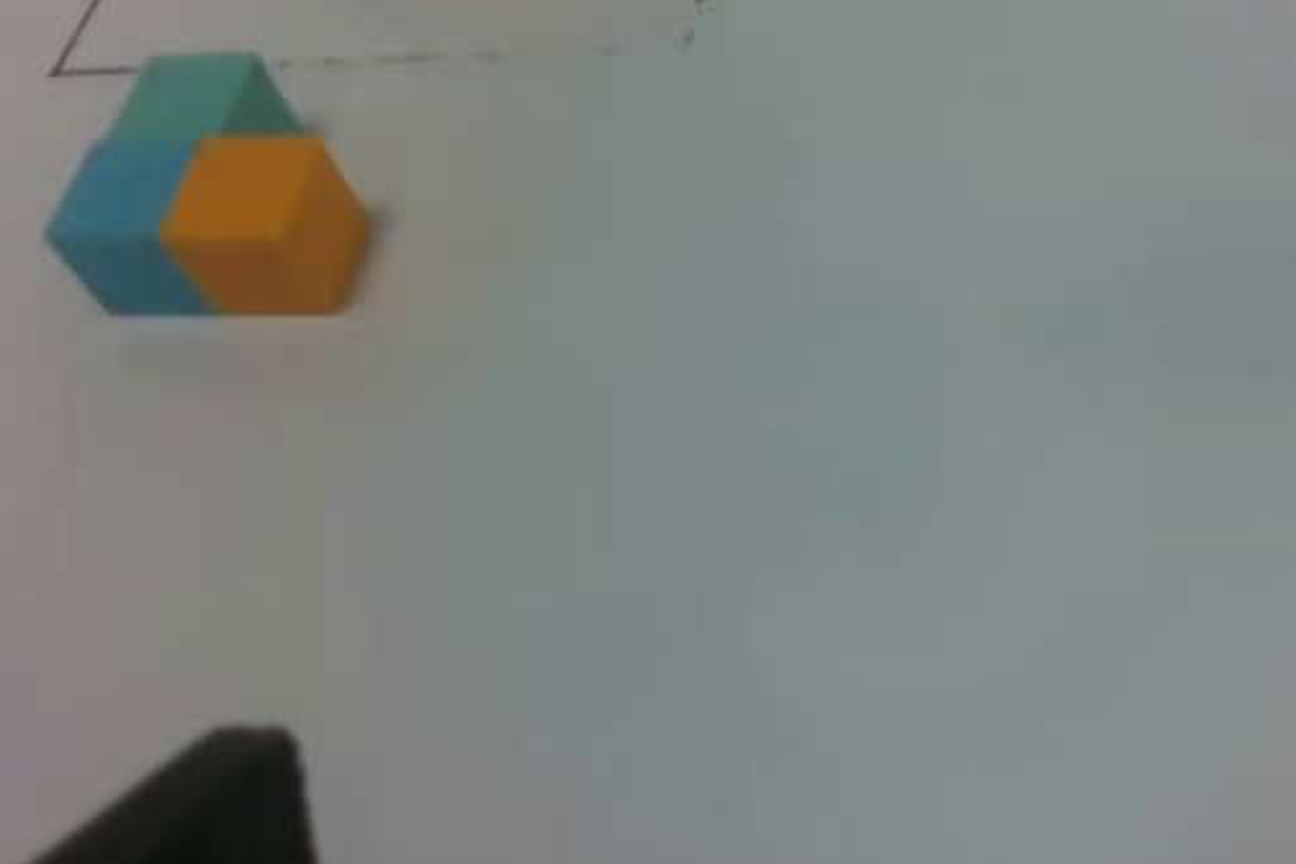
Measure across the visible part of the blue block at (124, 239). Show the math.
Physical size ~ 5.6 cm
Edge pixels: (113, 141), (133, 315)
Size in pixels = sqrt((133 - 113)**2 + (315 - 141)**2) = 175 px
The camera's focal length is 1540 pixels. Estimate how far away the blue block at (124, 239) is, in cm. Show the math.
Depth = focal length * physical size / size in pixels = 1540 * 5.6 / 175 = 49.3 cm
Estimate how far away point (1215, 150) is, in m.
0.482
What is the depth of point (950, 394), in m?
0.441
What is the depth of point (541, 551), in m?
0.432
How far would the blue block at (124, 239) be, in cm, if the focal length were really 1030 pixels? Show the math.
Depth = focal length * physical size / size in pixels = 1030 * 5.6 / 175 = 33.0 cm
